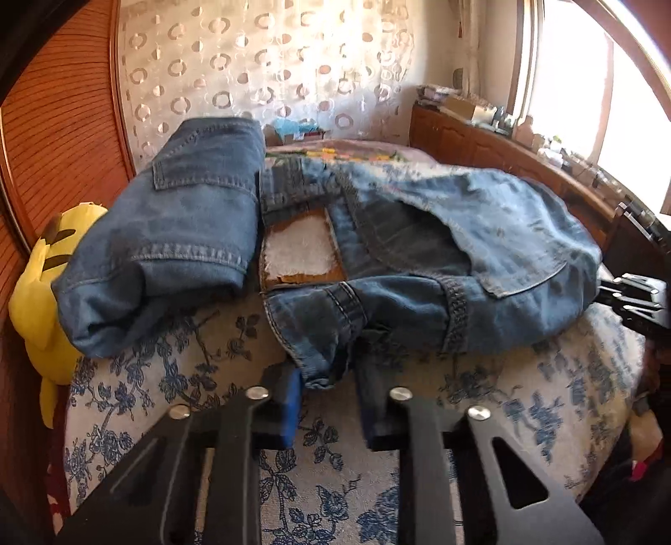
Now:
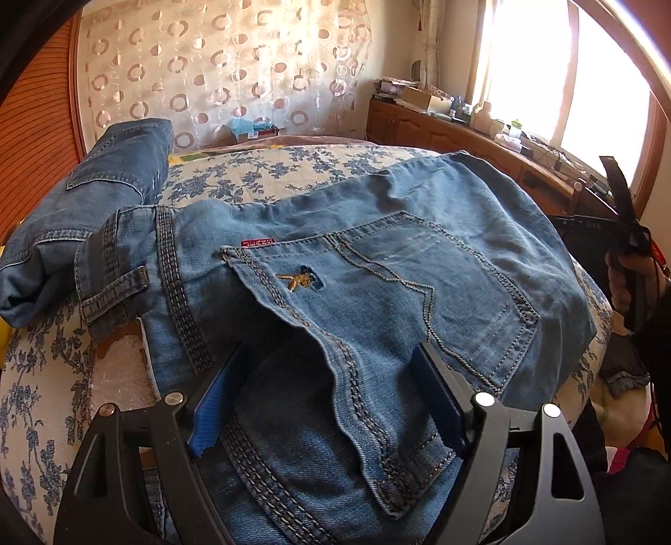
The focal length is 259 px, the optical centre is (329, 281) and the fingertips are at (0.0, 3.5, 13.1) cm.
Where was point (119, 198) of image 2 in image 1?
[241, 206]
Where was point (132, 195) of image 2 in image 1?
[252, 204]
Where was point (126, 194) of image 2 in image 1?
[246, 203]
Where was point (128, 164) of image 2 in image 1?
[236, 166]
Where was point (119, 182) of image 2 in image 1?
[234, 187]
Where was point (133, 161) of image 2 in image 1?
[241, 163]
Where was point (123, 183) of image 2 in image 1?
[241, 189]
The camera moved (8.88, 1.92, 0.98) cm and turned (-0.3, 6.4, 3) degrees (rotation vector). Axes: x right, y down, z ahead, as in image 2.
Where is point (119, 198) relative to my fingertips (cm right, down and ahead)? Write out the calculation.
Match in image 1: (241, 206)
Lens distortion: too large to triangulate
Depth by eye: about 15.1 cm
Right of the camera: about -17.1 cm
Down from the camera: about -6.7 cm
From the fingertips = (right, down, depth) - fingertips = (-17.1, -6.7, 15.1) - (0.0, 3.5, 13.1) = (-17.1, -10.2, 2.0) cm
Between the fingers? no
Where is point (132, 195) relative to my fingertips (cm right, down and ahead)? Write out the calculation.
Match in image 1: (252, 204)
Lens distortion: too large to triangulate
Depth by eye: about 16.5 cm
Right of the camera: about -16.9 cm
Down from the camera: about -7.4 cm
From the fingertips = (right, down, depth) - fingertips = (-16.9, -7.4, 16.5) - (0.0, 3.5, 13.1) = (-16.9, -10.9, 3.4) cm
Between the fingers? no
